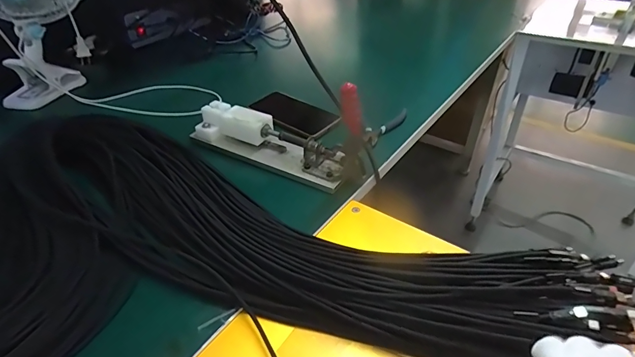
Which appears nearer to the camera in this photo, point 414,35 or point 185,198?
point 185,198

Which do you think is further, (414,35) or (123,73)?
(414,35)

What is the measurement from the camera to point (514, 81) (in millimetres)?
1131

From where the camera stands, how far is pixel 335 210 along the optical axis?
0.49 m

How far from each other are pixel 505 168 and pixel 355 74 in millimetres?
758

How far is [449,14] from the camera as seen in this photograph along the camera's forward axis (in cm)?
143.4

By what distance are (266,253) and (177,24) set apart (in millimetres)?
776

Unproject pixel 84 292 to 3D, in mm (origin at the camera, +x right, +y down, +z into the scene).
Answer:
(-223, 109, 370)

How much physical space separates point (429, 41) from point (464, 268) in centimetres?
132.5

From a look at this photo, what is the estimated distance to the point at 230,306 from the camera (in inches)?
14.68

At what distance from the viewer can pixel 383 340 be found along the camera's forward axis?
1.147ft

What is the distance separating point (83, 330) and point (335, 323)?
8.98 inches

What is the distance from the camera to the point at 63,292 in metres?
0.36

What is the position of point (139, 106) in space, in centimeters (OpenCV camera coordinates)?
(-34.2, -13.8, 74.3)

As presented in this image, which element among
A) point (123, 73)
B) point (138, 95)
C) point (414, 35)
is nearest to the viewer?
point (138, 95)

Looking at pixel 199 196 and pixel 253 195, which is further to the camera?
pixel 253 195

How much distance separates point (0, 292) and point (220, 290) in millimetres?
204

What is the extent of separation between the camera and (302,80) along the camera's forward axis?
3.665 ft

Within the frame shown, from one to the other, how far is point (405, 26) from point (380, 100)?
0.32 meters

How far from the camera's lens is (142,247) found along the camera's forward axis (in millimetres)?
409

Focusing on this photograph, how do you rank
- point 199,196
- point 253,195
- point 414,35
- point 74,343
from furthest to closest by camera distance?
1. point 414,35
2. point 253,195
3. point 199,196
4. point 74,343

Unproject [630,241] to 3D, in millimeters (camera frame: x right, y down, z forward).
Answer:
(1146, 231, 1425)

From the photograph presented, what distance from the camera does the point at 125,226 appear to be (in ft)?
1.44
